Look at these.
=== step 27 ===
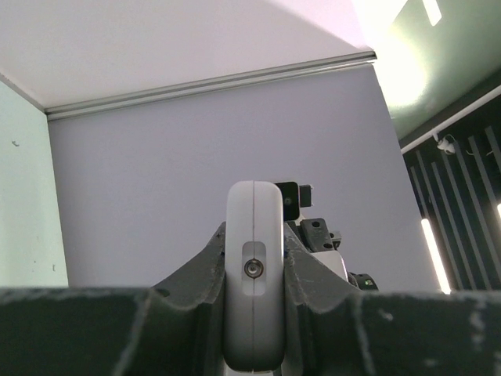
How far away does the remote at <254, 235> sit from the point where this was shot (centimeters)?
9.7cm.

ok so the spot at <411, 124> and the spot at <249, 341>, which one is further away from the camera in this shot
The spot at <411, 124>.

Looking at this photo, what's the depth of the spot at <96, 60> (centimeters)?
76.9cm.

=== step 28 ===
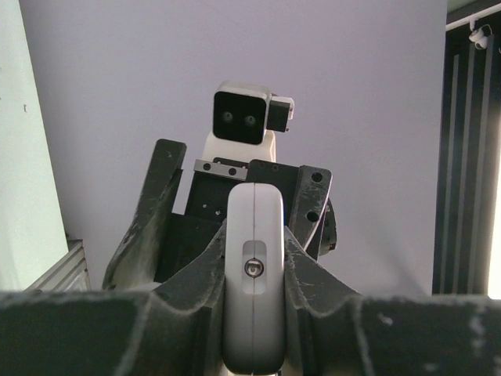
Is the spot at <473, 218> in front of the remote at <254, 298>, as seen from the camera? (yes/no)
No.

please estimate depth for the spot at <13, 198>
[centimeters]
59.0cm.

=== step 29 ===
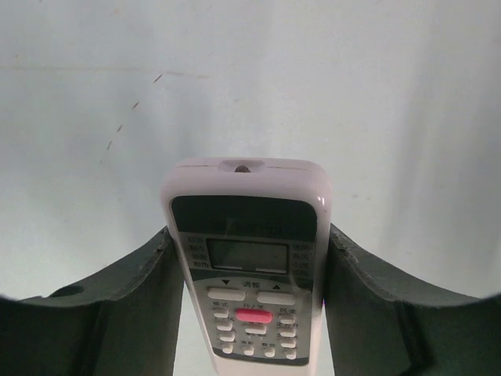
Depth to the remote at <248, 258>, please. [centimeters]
11.0cm.

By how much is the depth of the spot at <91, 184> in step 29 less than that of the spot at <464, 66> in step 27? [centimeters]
157.2cm.

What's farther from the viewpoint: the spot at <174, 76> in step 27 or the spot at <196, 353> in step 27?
The spot at <174, 76> in step 27.

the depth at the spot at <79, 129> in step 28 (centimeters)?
77.6cm.

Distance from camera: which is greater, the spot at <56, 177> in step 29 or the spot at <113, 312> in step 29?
The spot at <56, 177> in step 29.

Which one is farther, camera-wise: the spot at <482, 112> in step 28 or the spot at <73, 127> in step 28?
The spot at <482, 112> in step 28.

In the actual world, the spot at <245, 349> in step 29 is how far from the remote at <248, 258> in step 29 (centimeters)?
5.5cm.

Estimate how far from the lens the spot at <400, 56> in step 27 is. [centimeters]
161.8cm.

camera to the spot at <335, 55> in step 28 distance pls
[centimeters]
78.9cm.

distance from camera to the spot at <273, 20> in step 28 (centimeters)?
76.3cm.

